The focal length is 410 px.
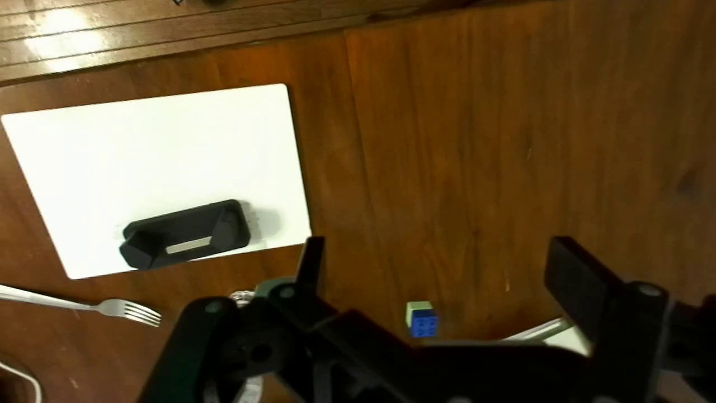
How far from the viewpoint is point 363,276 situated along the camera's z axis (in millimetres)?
570

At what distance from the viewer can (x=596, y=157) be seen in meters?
0.56

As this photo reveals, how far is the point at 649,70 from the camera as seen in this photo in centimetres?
52.2

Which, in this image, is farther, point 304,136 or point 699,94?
point 699,94

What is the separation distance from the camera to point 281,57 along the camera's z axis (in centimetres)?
45.4

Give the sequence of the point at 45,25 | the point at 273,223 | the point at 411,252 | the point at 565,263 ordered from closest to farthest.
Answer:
1. the point at 565,263
2. the point at 273,223
3. the point at 411,252
4. the point at 45,25

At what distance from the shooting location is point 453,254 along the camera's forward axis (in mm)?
580

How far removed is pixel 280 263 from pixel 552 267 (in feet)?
1.41

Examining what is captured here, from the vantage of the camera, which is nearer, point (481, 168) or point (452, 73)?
point (452, 73)

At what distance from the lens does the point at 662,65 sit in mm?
522

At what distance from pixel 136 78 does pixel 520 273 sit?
1.835ft

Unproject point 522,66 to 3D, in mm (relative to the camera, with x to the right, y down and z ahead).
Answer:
(195, -165, 496)

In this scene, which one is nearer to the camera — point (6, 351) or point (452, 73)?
point (452, 73)

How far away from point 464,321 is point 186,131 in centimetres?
46.9

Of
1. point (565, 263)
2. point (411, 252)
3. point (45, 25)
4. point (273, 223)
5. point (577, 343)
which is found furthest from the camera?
point (45, 25)

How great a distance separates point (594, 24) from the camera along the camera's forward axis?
0.49m

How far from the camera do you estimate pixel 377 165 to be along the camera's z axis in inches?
20.26

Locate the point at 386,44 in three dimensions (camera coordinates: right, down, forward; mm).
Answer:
(29, -180, 465)

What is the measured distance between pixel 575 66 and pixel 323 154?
32.9cm

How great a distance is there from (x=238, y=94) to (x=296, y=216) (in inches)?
6.34

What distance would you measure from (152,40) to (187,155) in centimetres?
86.8

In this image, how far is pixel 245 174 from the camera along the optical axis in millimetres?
491

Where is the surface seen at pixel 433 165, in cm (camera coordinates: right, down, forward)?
(9.4, -4.9, 52.6)
